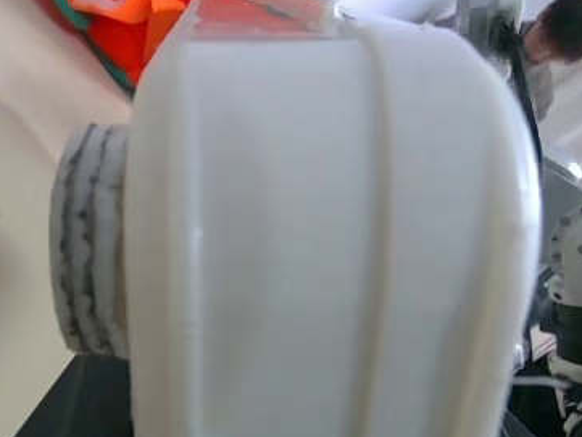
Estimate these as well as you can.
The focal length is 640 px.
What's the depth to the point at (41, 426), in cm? 6.4cm
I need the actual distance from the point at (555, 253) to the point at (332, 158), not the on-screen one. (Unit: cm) 32.1cm
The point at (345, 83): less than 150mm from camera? Yes
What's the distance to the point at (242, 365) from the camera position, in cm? 5.5cm
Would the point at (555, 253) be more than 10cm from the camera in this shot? Yes
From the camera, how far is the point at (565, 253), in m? 0.346m
